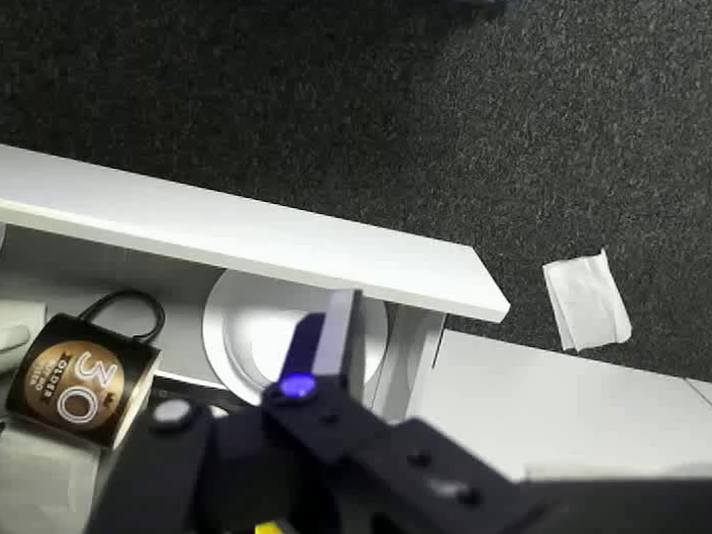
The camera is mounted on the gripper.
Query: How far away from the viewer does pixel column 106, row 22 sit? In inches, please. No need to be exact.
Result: 49 in
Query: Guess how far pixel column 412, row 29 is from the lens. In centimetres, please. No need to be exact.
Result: 123 cm
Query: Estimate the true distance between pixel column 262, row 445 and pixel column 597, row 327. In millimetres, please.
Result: 1398 mm
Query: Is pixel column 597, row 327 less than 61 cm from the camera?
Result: no
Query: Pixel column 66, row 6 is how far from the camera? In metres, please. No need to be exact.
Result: 1.23 m
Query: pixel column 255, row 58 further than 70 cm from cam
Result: yes
